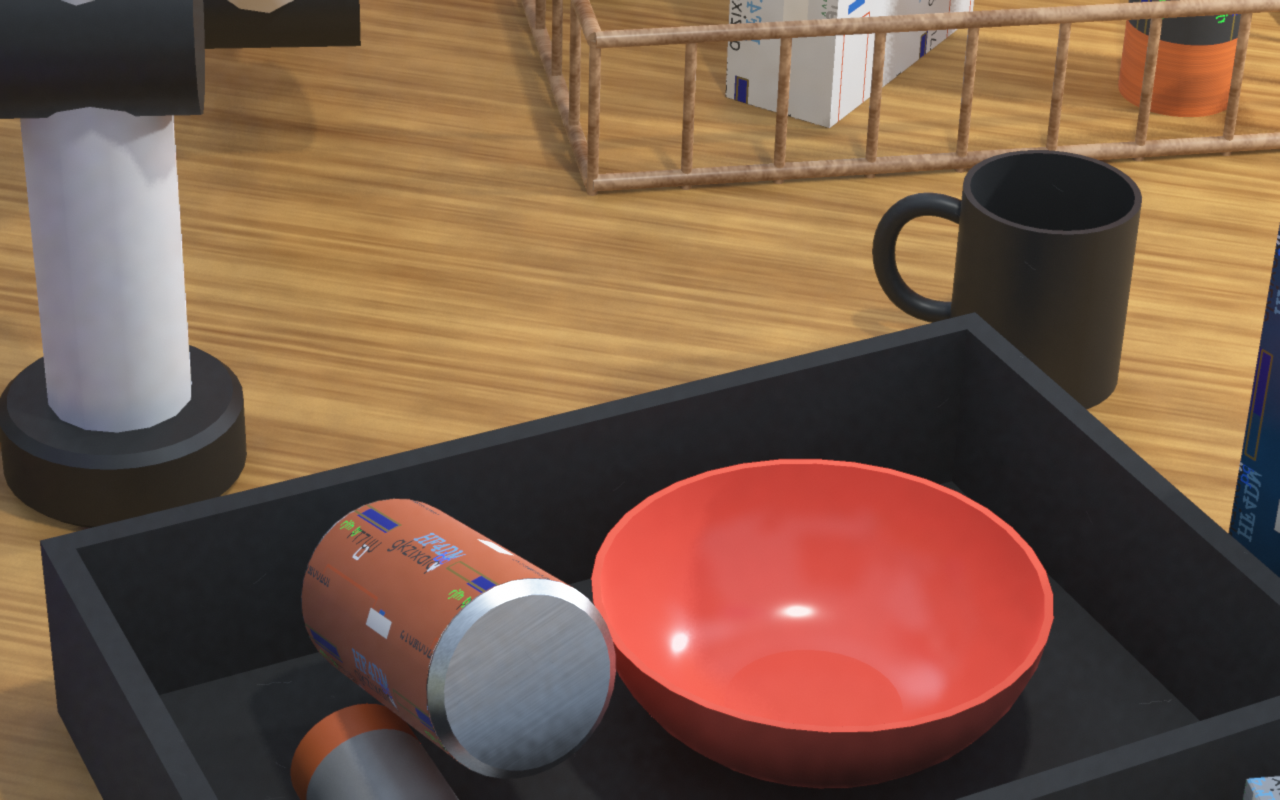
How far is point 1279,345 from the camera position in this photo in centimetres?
101.6

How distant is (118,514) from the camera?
1.119m

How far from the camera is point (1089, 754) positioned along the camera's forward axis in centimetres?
102.1

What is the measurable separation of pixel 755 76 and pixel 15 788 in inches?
23.87

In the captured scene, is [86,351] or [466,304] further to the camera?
[466,304]

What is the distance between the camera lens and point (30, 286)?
4.216ft

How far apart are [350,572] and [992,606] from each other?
0.781 feet

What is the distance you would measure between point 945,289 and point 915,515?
25.6 cm

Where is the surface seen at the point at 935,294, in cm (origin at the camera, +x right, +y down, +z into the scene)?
(13.4, -4.8, 130.0)

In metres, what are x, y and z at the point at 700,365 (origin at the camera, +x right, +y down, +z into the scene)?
(0.026, -0.015, 1.243)

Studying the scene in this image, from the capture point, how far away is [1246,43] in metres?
1.391

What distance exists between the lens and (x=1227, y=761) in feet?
3.033

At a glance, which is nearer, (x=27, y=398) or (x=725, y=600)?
(x=725, y=600)

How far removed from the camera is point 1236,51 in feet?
4.575

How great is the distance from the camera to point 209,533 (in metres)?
1.010

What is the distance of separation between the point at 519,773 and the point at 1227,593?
264 millimetres

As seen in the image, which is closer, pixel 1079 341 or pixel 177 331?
pixel 177 331
